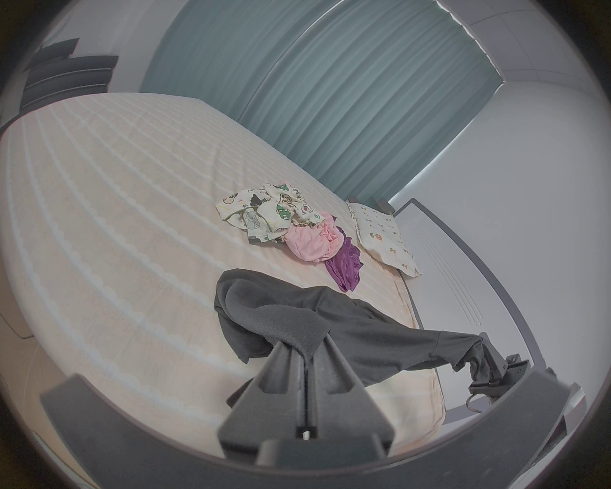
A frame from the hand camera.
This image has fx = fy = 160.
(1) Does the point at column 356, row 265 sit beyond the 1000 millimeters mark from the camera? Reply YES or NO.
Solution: NO
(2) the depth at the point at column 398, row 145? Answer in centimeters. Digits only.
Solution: 130.9
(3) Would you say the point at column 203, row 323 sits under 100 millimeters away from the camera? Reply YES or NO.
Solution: NO
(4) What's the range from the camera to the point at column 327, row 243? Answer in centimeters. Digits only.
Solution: 48.9
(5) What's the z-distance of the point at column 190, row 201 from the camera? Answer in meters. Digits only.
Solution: 0.330
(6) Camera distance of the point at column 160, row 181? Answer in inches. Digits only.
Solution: 11.8
